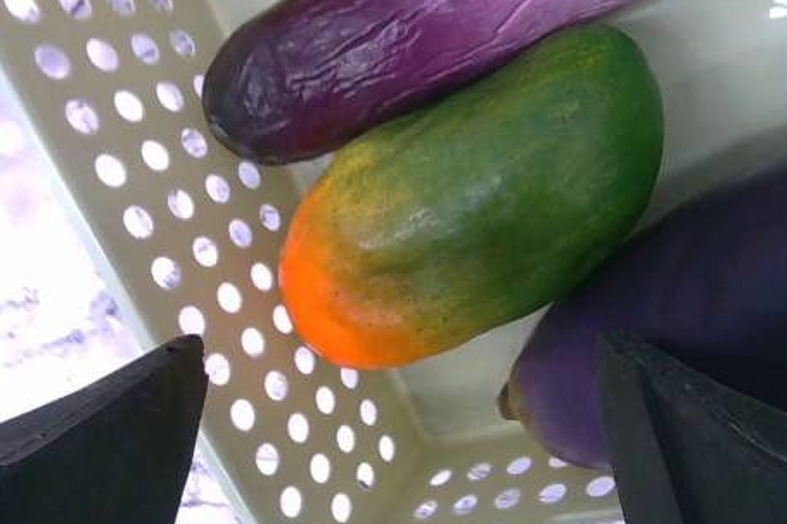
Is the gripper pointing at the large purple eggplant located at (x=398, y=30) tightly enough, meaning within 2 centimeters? no
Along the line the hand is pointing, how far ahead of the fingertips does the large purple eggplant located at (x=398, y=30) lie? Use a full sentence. Projected onto the approach axis, the distance from the fingertips to the large purple eggplant located at (x=398, y=30) comes to 0.066 meters.
